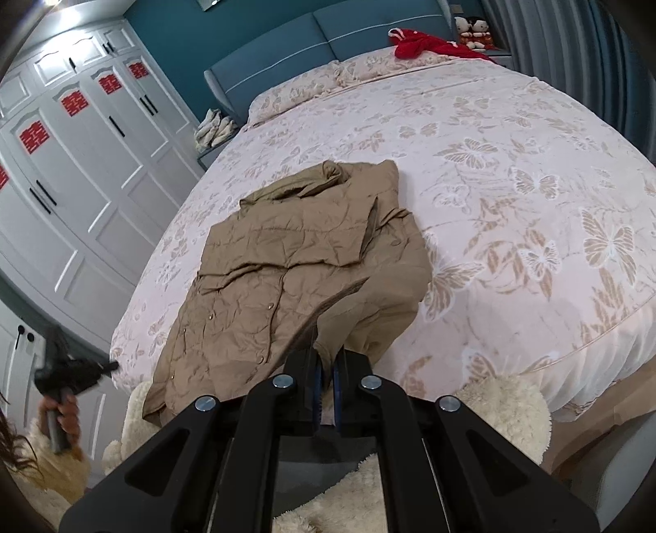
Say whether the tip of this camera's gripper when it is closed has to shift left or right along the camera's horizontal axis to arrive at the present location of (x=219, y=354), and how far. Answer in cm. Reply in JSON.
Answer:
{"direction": "left", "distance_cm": 16.6}

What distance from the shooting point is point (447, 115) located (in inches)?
22.85

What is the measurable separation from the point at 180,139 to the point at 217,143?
0.38 meters

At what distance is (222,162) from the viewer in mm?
1175

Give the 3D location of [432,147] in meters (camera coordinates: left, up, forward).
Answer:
(-0.241, 0.276, 0.504)

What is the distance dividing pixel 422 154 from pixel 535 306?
1.346ft

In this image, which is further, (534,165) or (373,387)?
(534,165)

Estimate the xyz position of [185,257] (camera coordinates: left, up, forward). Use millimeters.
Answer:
(428, 26, 676)

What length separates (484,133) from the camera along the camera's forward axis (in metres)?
0.47

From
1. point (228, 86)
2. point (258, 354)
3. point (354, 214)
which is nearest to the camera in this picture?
point (258, 354)

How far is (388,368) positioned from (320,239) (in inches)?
8.61

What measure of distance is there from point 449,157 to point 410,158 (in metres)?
0.09

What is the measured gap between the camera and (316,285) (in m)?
0.35

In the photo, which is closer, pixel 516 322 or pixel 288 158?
pixel 516 322

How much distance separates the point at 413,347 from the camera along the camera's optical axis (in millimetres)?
273

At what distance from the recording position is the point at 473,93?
2.065 ft

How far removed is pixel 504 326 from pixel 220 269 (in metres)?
0.48

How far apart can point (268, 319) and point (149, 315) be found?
480 mm

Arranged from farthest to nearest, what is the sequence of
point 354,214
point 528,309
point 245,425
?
point 354,214 > point 528,309 > point 245,425

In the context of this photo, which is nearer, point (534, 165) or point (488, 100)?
point (534, 165)

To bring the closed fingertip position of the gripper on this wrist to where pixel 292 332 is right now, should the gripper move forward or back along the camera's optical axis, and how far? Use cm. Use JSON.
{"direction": "forward", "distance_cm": 18.9}

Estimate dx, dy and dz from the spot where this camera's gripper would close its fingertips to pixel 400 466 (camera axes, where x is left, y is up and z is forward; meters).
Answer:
(-0.016, -0.012, -0.084)

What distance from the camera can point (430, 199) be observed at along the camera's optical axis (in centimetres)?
40.6

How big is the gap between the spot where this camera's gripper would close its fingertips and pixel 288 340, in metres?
0.20

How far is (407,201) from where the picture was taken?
16.84 inches

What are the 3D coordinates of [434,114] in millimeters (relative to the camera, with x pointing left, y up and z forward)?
(-320, 456, 612)

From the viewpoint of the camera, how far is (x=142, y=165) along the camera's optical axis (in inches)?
52.37
